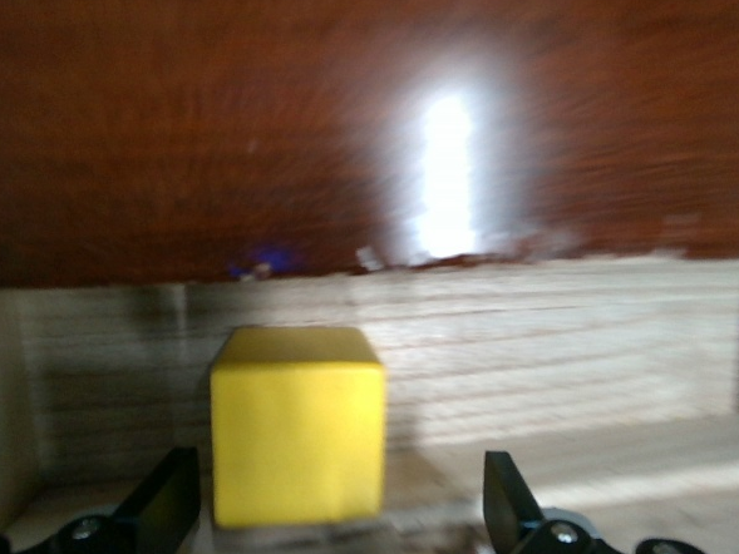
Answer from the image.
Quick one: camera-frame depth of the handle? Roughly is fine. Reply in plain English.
I don't see the handle anywhere in the frame.
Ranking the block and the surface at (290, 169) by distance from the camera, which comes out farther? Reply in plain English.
The block is the more distant one.
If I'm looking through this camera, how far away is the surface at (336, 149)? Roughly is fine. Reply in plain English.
Looks like 9 centimetres.
